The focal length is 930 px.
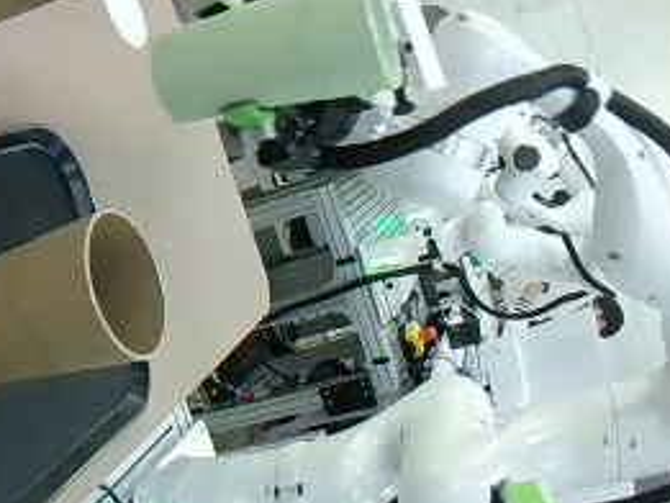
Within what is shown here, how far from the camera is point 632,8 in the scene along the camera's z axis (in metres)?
5.35

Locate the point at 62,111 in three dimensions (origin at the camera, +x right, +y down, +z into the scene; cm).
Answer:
(-24.4, -12.8, 80.9)

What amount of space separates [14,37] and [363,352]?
202.0cm

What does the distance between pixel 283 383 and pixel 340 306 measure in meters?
0.33

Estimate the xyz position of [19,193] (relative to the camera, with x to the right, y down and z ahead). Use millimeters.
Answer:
(-248, -46, 702)

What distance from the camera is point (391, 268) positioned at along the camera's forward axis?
2.58 meters

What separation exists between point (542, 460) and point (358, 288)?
173.9cm

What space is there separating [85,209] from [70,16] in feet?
0.72

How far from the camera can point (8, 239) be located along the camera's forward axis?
67.5 cm

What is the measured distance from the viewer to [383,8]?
0.64 m

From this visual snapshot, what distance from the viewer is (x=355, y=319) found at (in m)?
2.68

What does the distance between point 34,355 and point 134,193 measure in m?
0.44

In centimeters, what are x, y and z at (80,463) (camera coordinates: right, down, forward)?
(-19.0, 16.3, 67.6)

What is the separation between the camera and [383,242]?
9.455 feet

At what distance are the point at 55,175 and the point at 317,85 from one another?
10.68 inches

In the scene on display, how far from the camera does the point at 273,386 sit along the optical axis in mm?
2959

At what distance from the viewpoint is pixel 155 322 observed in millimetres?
536

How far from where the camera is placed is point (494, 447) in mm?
952

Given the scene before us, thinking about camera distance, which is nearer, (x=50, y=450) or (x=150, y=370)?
(x=50, y=450)
